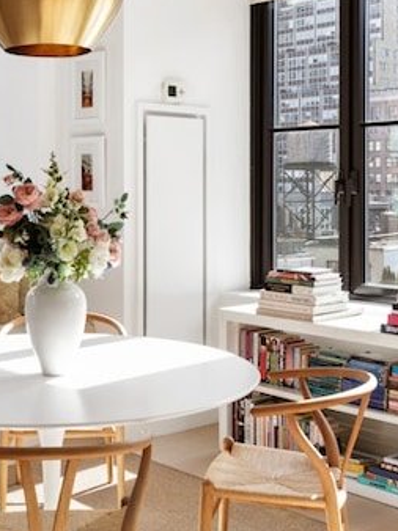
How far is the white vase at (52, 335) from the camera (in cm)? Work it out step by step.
Opposite edges: (55, 283), (55, 377)
Physical size ~ 27.9 cm
Size in pixels = 377 - 283 = 94 px
Focal length ~ 940 px
Depth = focal length * physical size / size in pixels = 940 * 27.9 / 94 = 279.0 cm
